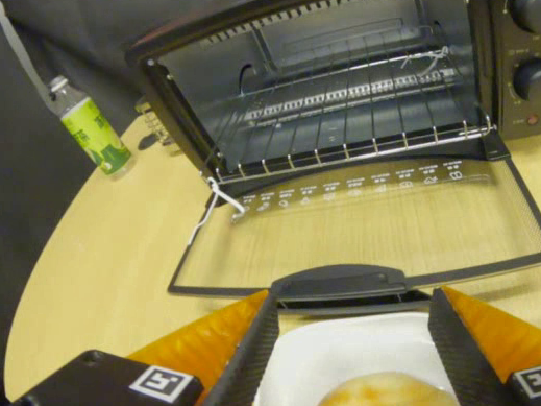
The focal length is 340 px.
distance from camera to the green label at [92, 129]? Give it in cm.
46.2
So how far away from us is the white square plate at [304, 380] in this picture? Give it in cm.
18.5
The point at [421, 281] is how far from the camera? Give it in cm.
16.2
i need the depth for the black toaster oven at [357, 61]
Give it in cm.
37.5
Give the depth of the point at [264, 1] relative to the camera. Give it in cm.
17.9
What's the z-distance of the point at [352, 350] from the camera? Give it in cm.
18.4
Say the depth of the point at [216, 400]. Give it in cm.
7.8
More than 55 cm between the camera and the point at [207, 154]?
no
